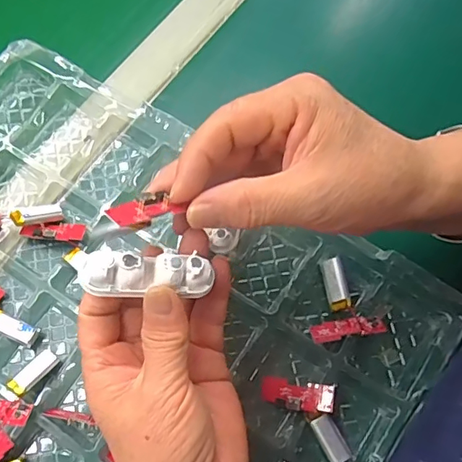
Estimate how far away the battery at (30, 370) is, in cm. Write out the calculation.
Edge pixels: (12, 392), (54, 353)
Actual span ≈ 3.6 cm
Apparent span = √((54 - 12)² + (392 - 353)²) = 57 px
Focal length ≈ 500 px
Distance = focal length × actual span / apparent span = 500 × 3.6 / 57 = 31.6 cm
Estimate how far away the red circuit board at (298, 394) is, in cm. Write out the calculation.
Edge pixels: (261, 391), (335, 401)
Actual span ≈ 4.5 cm
Apparent span = √((335 - 261)² + (401 - 391)²) = 75 px
Distance = focal length × actual span / apparent span = 500 × 4.5 / 75 = 30.0 cm
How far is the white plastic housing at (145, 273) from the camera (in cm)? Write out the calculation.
Edge pixels: (76, 271), (215, 273)
Actual span ≈ 6.4 cm
Apparent span = √((215 - 76)² + (273 - 271)²) = 139 px
Distance = focal length × actual span / apparent span = 500 × 6.4 / 139 = 23.0 cm
